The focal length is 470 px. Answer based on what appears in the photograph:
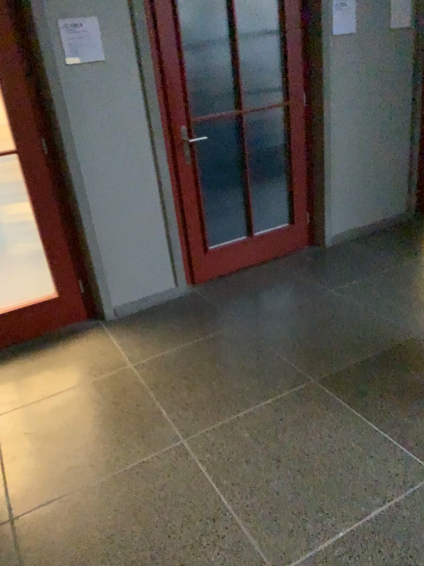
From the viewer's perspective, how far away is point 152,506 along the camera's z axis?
168 centimetres

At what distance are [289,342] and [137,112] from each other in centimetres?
158

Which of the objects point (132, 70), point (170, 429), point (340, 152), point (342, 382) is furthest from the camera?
point (340, 152)

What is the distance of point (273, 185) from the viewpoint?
3.78 m

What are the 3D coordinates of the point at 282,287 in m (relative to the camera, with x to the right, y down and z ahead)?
(0.48, 0.07, 3.17)

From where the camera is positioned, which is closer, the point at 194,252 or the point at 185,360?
the point at 185,360

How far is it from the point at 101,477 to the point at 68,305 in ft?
4.63

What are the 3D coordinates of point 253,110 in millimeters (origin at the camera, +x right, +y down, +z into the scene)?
(300, -1158, 3291)

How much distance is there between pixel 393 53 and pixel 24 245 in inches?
118

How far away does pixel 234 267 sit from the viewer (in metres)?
3.51

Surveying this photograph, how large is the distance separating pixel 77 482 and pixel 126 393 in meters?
0.55

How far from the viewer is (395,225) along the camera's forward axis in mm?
4039

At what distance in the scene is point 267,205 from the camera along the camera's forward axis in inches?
149

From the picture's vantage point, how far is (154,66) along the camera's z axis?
9.07 feet

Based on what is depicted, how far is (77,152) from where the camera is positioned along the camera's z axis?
2.67 m

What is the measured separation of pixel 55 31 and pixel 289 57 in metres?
1.55

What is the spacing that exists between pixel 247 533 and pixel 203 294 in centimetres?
184

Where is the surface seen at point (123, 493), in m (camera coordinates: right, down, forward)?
(-0.32, 0.80, 1.75)

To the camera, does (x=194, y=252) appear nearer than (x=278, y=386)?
No

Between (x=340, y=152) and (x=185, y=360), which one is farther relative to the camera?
(x=340, y=152)

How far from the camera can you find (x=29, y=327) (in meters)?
2.90

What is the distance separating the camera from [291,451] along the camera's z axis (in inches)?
72.7

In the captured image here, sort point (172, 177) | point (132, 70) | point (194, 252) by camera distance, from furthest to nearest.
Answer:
point (194, 252) > point (172, 177) > point (132, 70)
